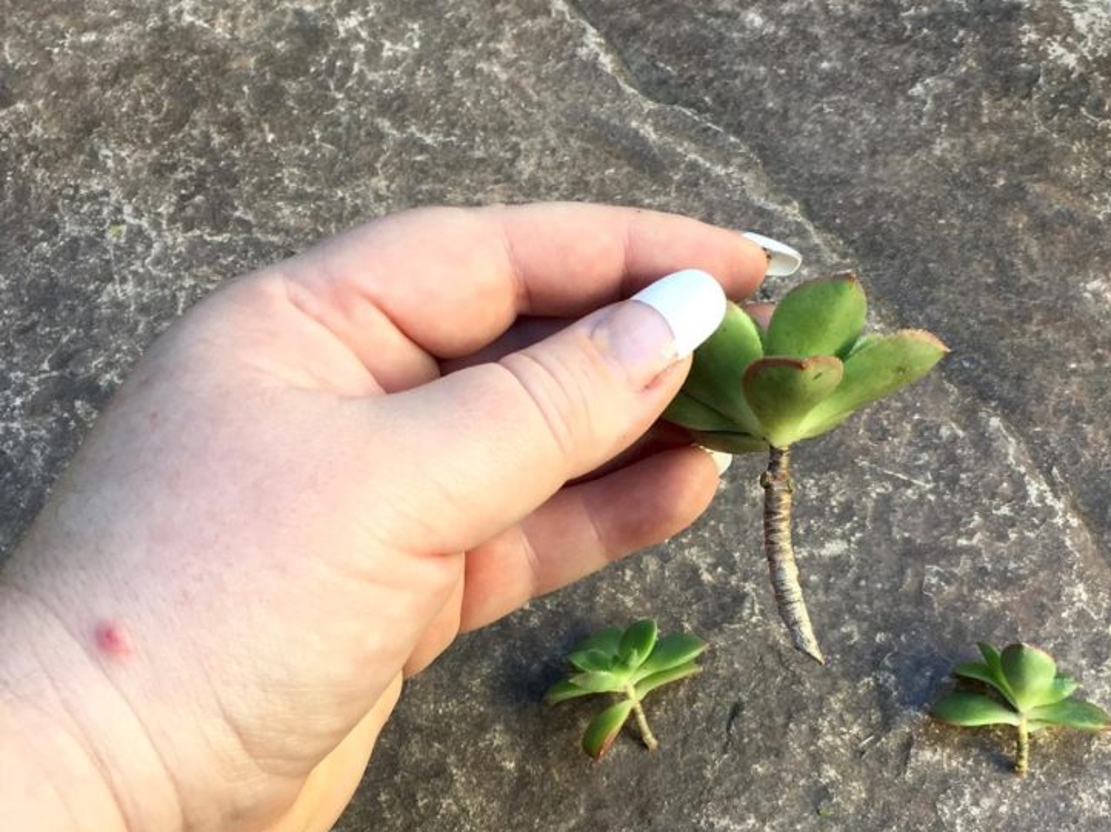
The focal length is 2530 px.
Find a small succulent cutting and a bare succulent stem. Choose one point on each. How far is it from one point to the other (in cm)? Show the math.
Small succulent cutting: pixel (793, 400), depth ≈ 40.8 cm
Bare succulent stem: pixel (785, 554), depth ≈ 44.0 cm
Gap in the image plane ≈ 2.8 cm
Depth gap = 44.0 - 40.8 = 3.2 cm
Straight-line distance = √(gap in the image plane² + depth gap²) = √(2.8² + 3.2²) = 4.3 cm
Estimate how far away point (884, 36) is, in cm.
57.7
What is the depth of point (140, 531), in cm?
38.3
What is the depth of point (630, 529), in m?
0.464
